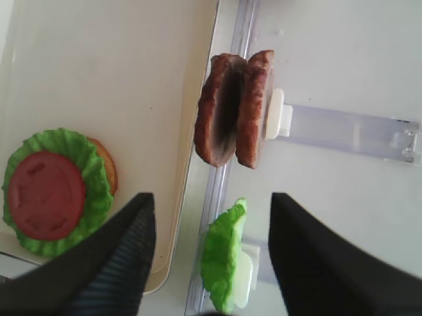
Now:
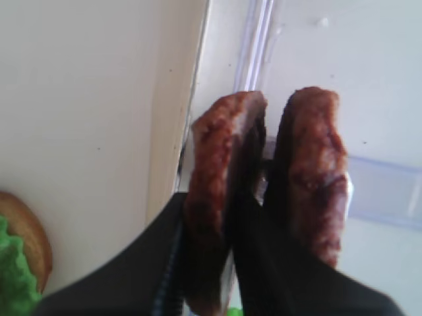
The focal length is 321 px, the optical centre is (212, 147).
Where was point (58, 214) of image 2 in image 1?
[124, 152]
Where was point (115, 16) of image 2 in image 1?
[165, 35]
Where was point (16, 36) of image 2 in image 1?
[110, 48]
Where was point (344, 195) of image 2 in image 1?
[263, 75]
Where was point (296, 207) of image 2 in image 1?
[244, 82]
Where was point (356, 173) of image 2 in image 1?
[305, 117]
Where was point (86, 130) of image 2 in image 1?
[144, 99]
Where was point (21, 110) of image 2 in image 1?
[108, 89]
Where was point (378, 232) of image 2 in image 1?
[322, 154]
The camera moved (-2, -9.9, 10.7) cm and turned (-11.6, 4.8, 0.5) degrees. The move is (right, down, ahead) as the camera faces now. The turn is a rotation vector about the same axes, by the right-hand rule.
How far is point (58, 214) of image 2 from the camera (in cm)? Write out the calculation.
Match in image 1: (124, 152)
Lens distortion: small
With the camera's turn undone = (124, 152) rotated by (11.6, -4.8, -0.5) degrees = (92, 86)
Parallax in y = 86 - 214 = -128 px
Pixels from centre = 86 - 147 = -61 px
Depth = (focal length * move down - pixels from centre * move ahead) / parallax = (321 * (-9.9) - (-61) * 10.7) / (-128) = (-3177.9 - (-652.7)) / (-128) = -2525.2 / (-128) = 19.7 cm
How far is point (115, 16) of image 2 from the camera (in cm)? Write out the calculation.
Match in image 1: (165, 35)
Lens distortion: small
With the camera's turn undone = (165, 35) rotated by (11.6, -4.8, -0.5) degrees = (129, -47)
Parallax in y = -47 - 16 = -63 px
Pixels from centre = -47 - 147 = -194 px
Depth = (focal length * move down - pixels from centre * move ahead) / parallax = (321 * (-9.9) - (-194) * 10.7) / (-63) = (-3177.9 - (-2075.8)) / (-63) = -1102.1 / (-63) = 17.5 cm
